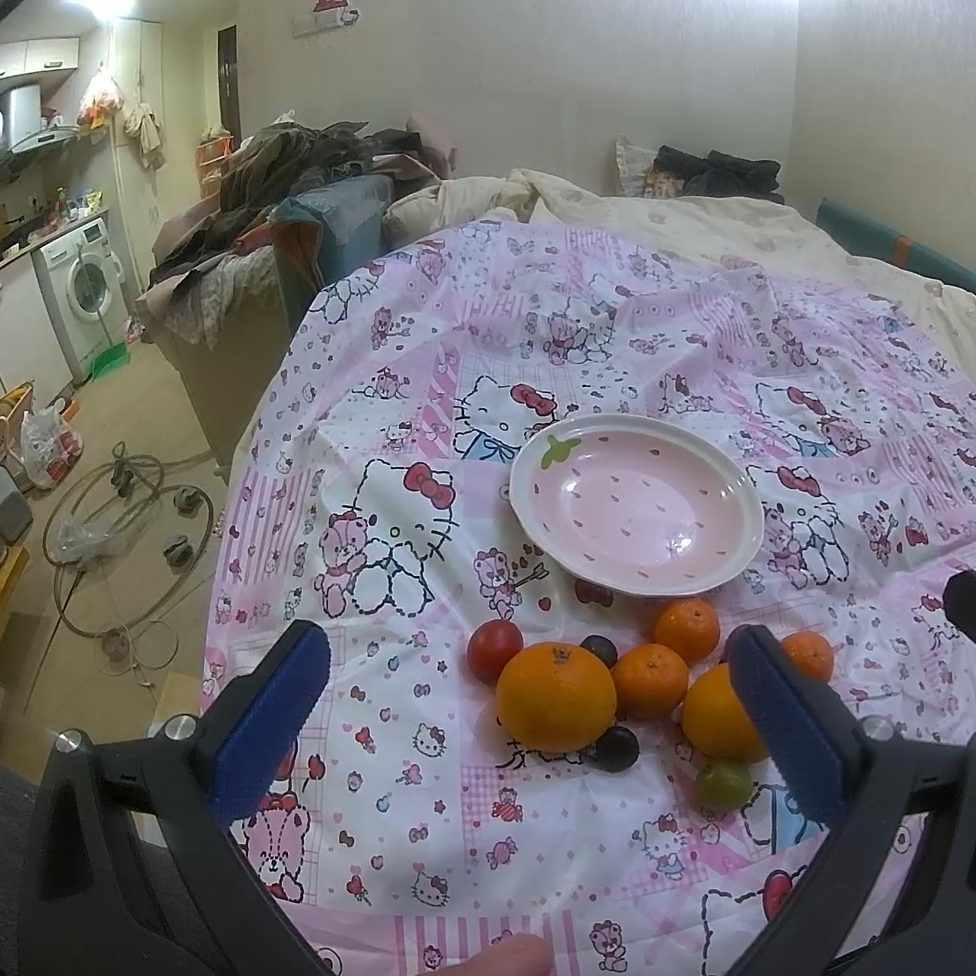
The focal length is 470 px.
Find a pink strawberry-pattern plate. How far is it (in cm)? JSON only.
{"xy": [637, 506], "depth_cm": 37.5}
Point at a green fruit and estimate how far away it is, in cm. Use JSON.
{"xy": [725, 781], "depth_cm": 19.1}
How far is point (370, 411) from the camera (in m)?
0.41
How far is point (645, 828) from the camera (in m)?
0.19
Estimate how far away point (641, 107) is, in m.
1.23
